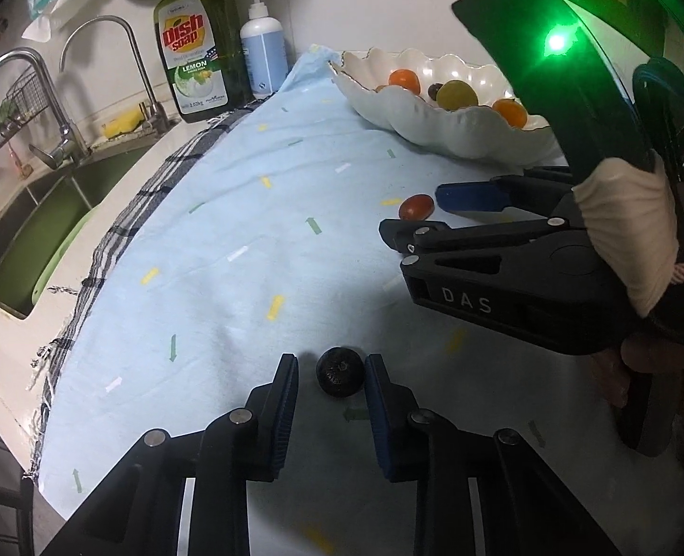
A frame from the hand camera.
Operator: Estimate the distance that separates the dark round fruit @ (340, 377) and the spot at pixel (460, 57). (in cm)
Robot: 47.7 centimetres
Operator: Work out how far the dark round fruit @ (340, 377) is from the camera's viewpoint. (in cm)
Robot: 11.8 centimetres
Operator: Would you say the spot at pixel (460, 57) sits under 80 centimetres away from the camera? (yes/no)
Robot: yes
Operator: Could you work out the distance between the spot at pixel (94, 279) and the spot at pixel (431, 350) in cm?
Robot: 24.6 centimetres
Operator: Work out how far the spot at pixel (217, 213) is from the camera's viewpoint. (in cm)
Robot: 19.7 centimetres
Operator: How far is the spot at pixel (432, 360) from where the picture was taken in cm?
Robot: 13.0 centimetres
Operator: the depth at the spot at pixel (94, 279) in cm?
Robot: 16.9 centimetres
